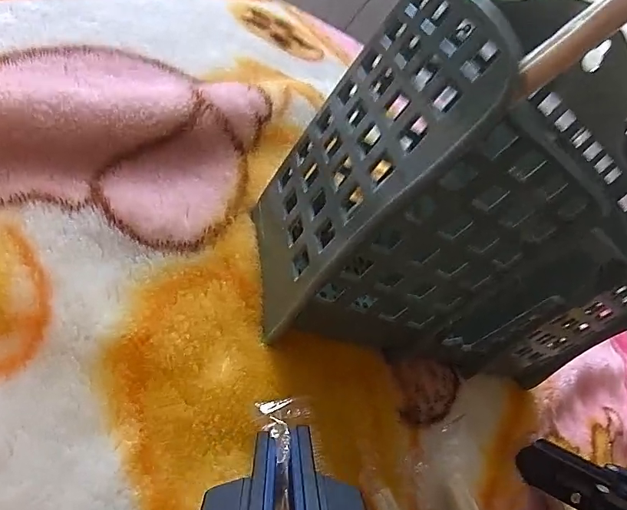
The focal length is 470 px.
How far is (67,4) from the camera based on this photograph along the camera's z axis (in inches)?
9.04

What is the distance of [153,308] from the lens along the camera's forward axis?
139mm

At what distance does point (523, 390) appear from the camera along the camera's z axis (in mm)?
237

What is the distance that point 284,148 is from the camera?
23.9cm

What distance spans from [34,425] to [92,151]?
10.4 centimetres

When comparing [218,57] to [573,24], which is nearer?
[573,24]

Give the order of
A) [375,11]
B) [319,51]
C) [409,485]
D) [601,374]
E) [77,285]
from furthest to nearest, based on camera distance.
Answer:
1. [375,11]
2. [319,51]
3. [601,374]
4. [409,485]
5. [77,285]

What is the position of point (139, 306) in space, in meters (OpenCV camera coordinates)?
(-0.053, 0.014, 0.136)

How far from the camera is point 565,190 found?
0.124 meters

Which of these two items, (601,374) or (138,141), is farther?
(601,374)

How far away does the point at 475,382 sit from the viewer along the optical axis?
0.705 ft

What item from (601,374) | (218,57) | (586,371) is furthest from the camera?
(601,374)

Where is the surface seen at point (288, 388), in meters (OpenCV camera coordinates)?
(-0.008, 0.043, 0.150)

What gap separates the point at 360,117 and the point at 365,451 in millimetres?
111

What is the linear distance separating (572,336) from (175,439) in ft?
0.627

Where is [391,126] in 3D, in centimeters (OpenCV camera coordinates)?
(2.2, -3.8, 13.3)

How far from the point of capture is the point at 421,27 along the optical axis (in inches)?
5.10

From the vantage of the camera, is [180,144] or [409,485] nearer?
[409,485]

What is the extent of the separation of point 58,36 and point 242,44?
0.139 m

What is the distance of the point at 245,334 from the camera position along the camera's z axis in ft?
0.506

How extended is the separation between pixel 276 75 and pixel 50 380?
0.255 m

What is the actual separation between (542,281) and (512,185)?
0.201 ft

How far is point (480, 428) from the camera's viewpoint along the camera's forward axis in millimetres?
197
